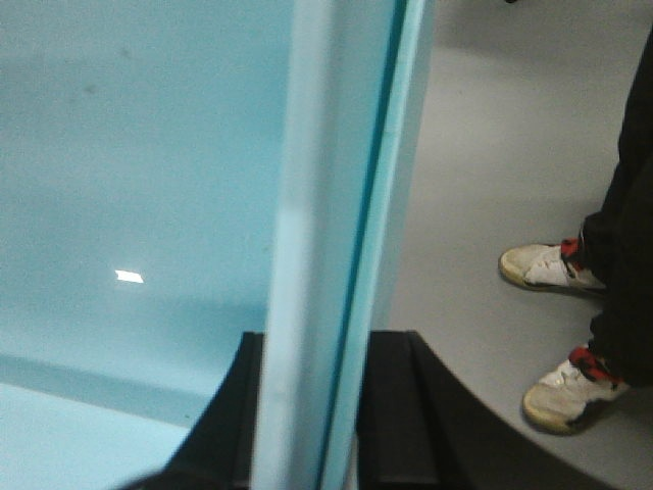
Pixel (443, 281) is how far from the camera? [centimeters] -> 125.7
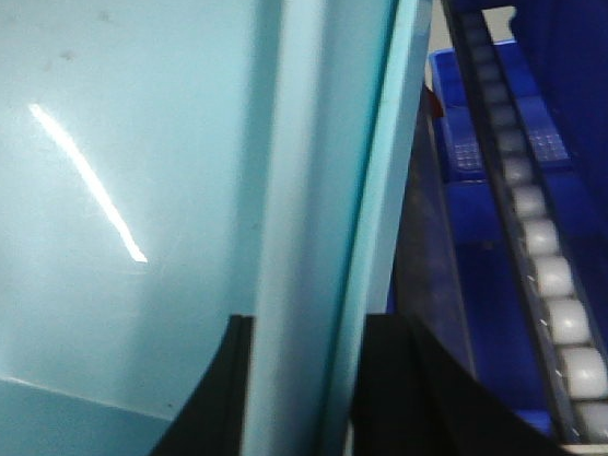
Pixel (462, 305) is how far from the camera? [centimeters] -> 36.9
